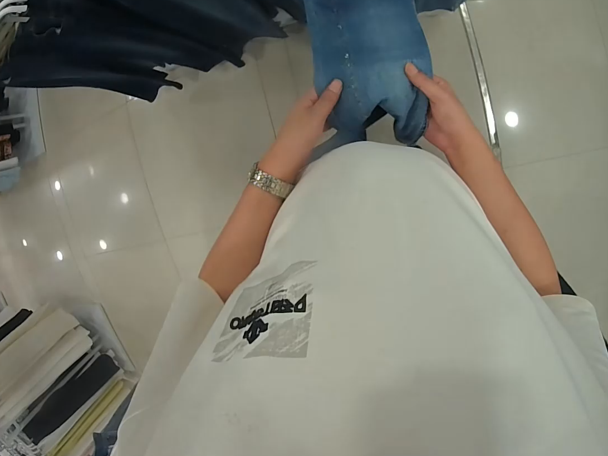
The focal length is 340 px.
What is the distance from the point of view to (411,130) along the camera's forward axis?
46.8cm

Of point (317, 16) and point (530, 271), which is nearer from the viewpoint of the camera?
point (530, 271)

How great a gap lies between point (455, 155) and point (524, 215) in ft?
0.42

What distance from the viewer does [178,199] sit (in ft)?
5.55

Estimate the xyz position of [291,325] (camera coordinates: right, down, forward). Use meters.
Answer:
(-0.010, 0.068, 0.232)

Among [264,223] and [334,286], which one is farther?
[264,223]

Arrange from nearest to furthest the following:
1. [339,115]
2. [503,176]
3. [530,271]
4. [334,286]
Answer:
[334,286] → [530,271] → [503,176] → [339,115]

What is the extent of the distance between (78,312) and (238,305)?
92.40 inches

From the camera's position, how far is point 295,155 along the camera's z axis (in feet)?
1.45

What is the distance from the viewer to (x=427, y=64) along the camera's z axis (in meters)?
0.41

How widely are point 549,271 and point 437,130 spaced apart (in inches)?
9.92

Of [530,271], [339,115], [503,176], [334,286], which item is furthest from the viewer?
[339,115]

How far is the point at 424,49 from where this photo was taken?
1.377ft

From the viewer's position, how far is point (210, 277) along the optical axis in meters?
0.43

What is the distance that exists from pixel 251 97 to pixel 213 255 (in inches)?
48.22

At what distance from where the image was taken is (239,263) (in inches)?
16.99

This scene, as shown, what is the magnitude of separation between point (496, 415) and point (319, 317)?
0.456ft

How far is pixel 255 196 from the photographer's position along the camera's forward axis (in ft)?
1.47

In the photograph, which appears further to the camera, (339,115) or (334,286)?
(339,115)

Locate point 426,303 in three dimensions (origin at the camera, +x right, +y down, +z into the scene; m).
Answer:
(0.089, 0.057, 0.238)

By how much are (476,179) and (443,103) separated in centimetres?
11.3

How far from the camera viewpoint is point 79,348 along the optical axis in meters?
1.72

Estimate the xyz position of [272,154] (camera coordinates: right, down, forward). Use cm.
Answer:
(-4.3, -9.8, 45.0)
